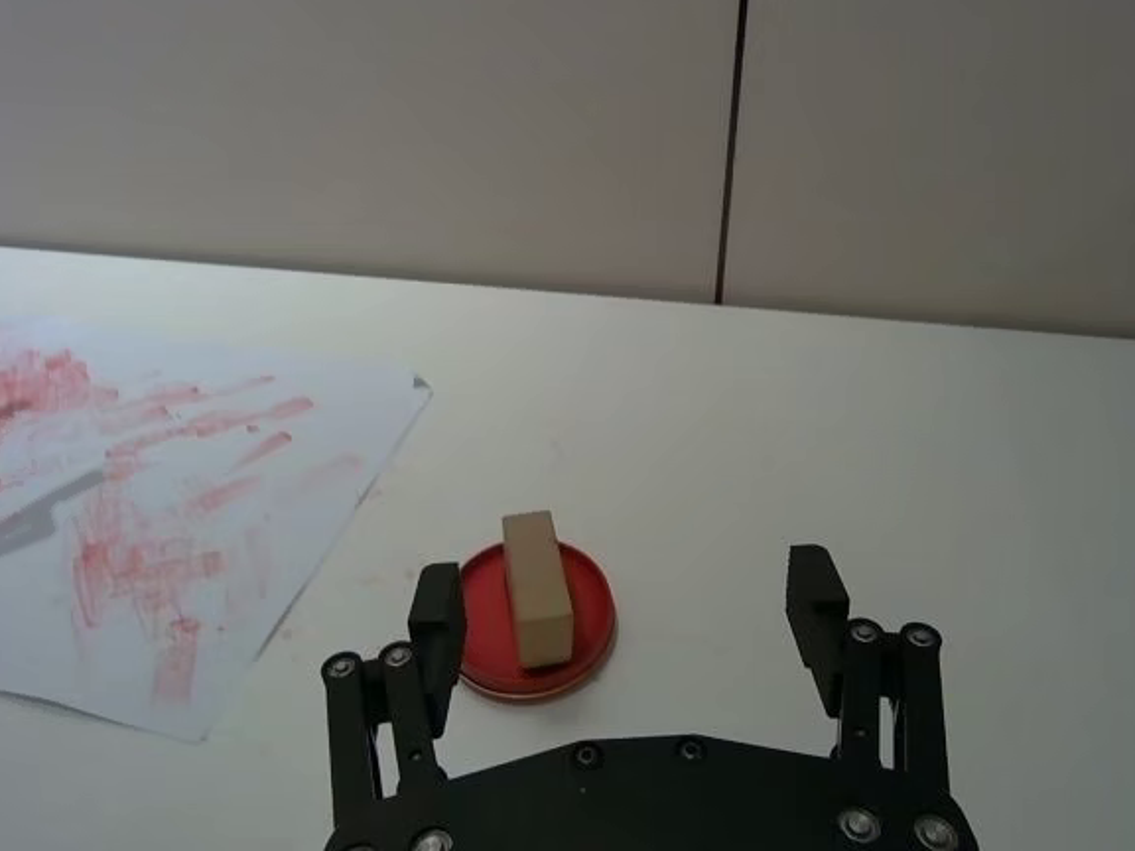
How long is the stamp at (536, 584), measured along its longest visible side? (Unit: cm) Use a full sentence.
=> Lengthwise, the stamp at (536, 584) comes in at around 5.3 cm.
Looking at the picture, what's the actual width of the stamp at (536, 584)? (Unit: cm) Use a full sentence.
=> The width across the stamp at (536, 584) works out to 1.9 cm.
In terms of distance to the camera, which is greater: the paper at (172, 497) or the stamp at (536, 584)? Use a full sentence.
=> Between the paper at (172, 497) and the stamp at (536, 584), the one lying at greater depth is the paper.
